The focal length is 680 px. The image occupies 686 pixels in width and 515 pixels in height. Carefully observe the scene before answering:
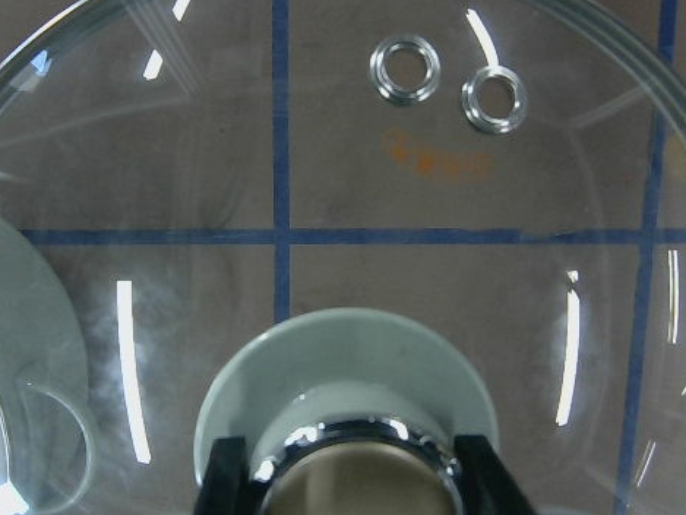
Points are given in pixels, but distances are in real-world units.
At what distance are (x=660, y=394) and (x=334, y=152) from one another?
26.6 centimetres

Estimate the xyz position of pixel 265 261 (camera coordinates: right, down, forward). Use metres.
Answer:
(-0.050, 0.002, 0.432)

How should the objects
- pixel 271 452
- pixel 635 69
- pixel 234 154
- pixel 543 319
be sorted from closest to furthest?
pixel 271 452
pixel 635 69
pixel 234 154
pixel 543 319

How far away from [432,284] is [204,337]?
0.153m

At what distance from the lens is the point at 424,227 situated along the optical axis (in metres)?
0.432

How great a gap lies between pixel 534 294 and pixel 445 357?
294 mm

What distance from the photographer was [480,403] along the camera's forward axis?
0.165 metres

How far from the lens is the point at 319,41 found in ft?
1.296

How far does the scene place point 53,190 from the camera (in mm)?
358

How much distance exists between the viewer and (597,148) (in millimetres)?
421

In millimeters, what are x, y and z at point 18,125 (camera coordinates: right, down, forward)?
(-106, -43, 214)

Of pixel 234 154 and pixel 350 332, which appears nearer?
pixel 350 332

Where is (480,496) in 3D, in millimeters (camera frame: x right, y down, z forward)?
(26, 46, 135)

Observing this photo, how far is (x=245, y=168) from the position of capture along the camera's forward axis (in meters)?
0.416

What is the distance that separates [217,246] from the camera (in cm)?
42.7

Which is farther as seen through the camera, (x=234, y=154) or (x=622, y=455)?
(x=622, y=455)

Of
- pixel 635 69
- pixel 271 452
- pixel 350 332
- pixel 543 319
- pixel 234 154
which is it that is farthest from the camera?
pixel 543 319

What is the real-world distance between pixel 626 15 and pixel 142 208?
1.031 ft

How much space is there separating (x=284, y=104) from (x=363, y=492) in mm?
309

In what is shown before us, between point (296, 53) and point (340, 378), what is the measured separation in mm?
282

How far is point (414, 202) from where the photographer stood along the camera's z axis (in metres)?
0.429

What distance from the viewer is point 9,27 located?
15.35 inches

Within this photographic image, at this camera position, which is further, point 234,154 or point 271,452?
point 234,154
